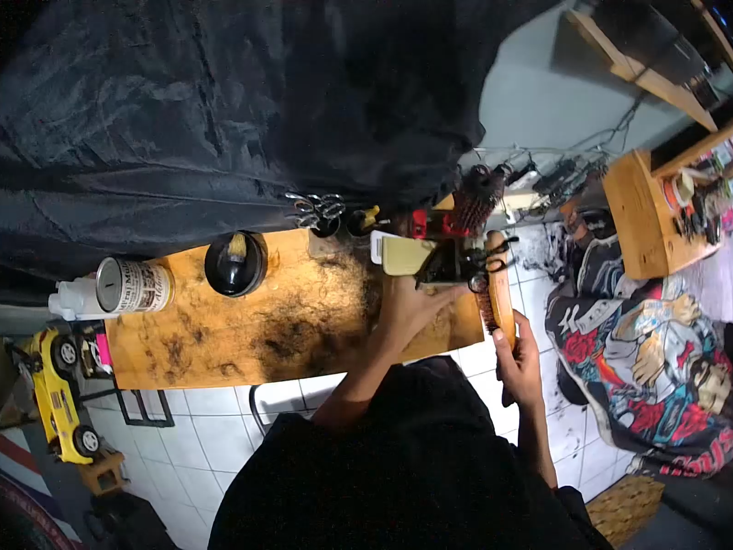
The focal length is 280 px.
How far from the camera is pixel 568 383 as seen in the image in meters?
1.201

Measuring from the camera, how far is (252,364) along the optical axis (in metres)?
0.414

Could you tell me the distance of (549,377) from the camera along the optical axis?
1.207 m

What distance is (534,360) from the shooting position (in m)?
0.321

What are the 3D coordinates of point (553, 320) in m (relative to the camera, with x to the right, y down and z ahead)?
(0.968, 0.232, 1.214)

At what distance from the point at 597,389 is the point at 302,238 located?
1.312 metres

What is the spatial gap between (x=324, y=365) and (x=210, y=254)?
24.8 centimetres

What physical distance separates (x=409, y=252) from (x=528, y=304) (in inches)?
49.33

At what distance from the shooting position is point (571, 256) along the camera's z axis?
108.7cm

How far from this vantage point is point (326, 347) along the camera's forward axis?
0.415 meters

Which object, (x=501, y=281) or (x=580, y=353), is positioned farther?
(x=580, y=353)

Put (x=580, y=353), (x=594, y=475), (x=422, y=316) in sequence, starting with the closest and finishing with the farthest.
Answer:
(x=422, y=316), (x=580, y=353), (x=594, y=475)

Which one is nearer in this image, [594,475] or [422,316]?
[422,316]

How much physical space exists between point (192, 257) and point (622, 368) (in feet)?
4.354

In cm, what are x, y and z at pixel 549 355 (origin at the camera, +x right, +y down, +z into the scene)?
(97.4, 42.9, 122.5)

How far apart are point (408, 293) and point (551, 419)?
4.966ft

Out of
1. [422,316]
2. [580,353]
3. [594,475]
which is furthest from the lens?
[594,475]

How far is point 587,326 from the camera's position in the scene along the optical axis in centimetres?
94.2

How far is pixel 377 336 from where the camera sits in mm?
355

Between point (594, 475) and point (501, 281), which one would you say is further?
point (594, 475)

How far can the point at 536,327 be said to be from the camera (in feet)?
4.122

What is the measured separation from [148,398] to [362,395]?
1.769 metres

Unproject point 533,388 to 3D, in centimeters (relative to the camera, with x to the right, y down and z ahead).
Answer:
(22.3, 15.2, 30.7)
